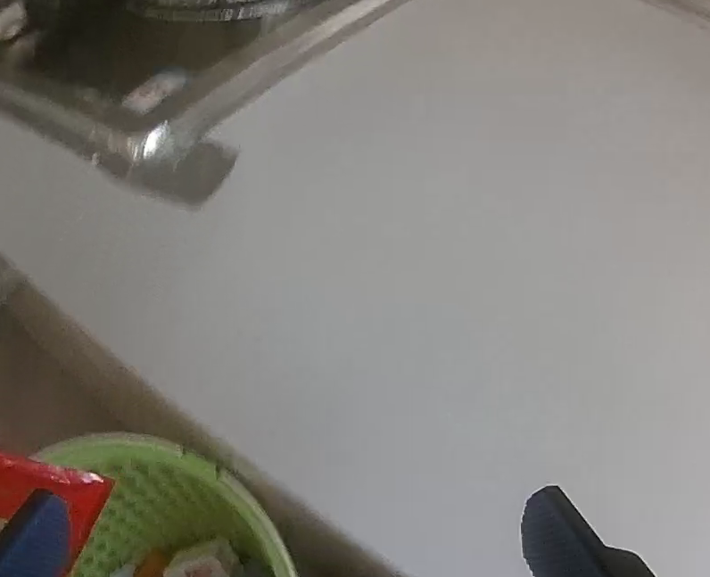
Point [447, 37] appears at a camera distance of 380mm.
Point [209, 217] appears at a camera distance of 267mm.
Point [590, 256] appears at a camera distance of 251mm.
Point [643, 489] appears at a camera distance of 182mm.
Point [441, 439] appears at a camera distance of 197mm.
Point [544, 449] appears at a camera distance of 194mm.
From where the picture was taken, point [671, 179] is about 289mm away.
